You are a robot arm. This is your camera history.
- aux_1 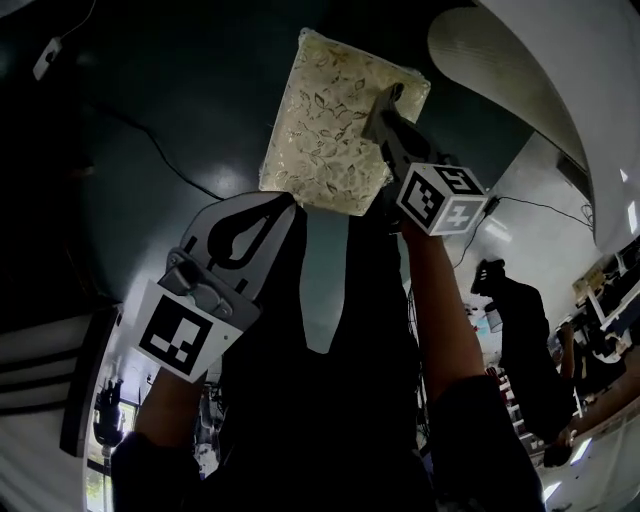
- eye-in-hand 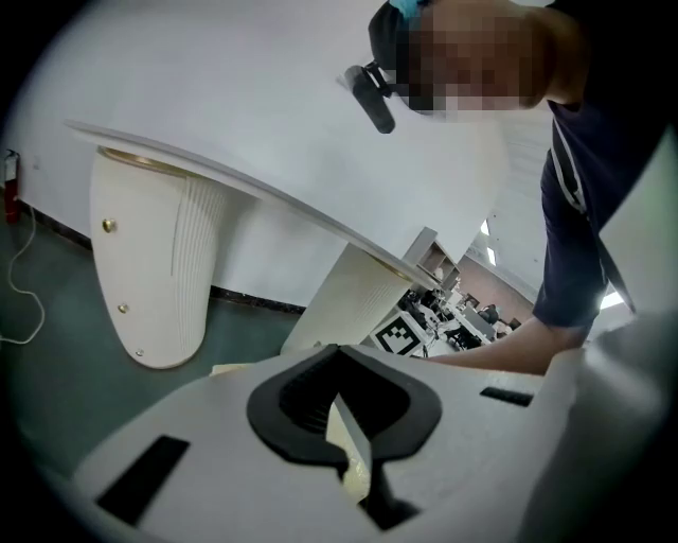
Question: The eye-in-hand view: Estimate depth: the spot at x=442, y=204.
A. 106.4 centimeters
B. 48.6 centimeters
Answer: A

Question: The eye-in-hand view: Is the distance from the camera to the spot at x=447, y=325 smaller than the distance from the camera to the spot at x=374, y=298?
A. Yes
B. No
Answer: B

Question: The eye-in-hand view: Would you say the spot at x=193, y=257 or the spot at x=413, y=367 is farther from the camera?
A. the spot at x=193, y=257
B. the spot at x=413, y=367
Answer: A

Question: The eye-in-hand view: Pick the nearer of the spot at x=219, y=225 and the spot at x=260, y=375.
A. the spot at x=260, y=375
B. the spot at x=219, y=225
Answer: A

